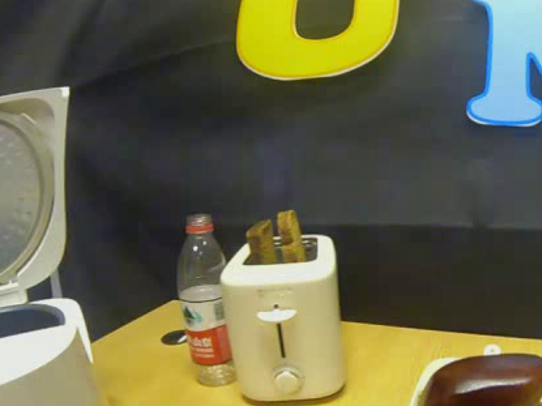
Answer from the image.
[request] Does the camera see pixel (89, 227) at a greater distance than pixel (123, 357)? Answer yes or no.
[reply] yes
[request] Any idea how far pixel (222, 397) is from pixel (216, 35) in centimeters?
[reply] 67.3
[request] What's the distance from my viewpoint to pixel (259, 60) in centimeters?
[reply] 68.5
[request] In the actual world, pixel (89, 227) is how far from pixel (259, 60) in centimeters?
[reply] 57.0
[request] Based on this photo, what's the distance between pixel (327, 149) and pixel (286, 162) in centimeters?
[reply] 7.1
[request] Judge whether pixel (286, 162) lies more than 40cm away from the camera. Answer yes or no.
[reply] yes
